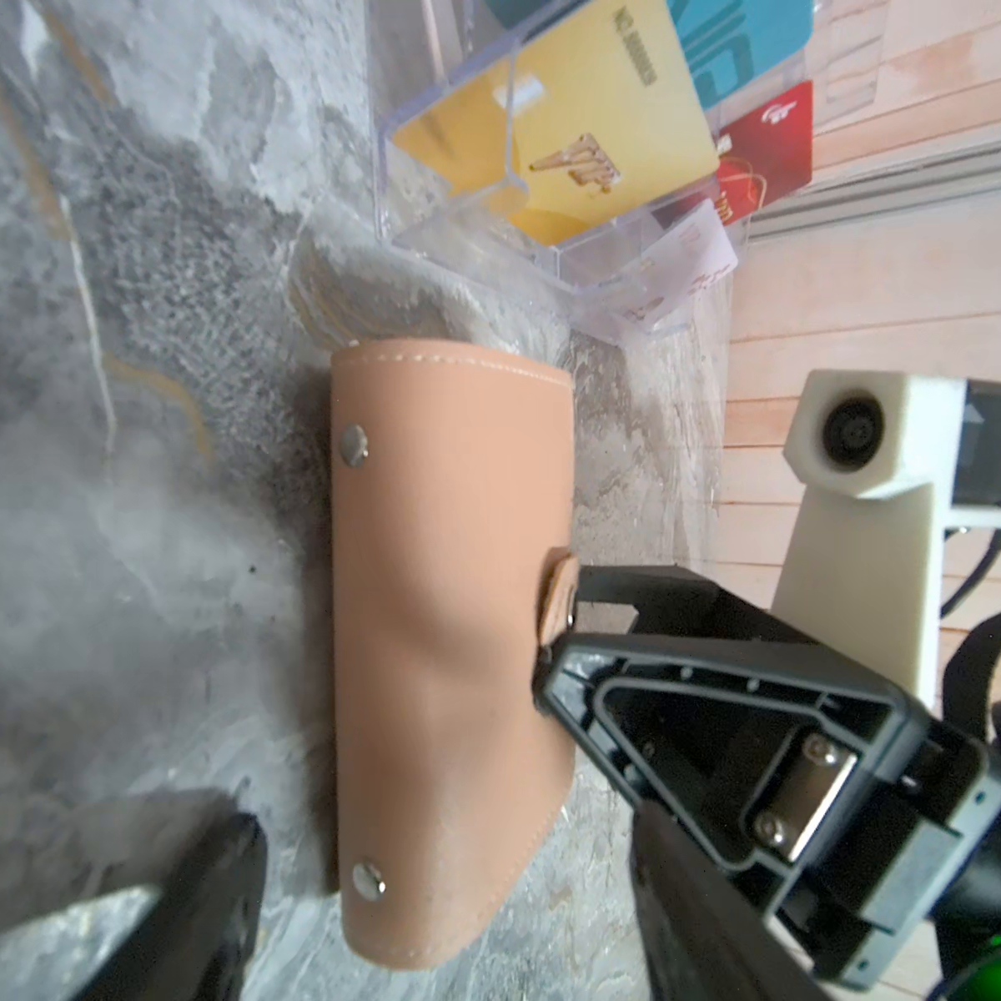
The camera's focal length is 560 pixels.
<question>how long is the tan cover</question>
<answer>0.108 meters.</answer>
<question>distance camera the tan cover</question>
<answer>0.097 meters.</answer>
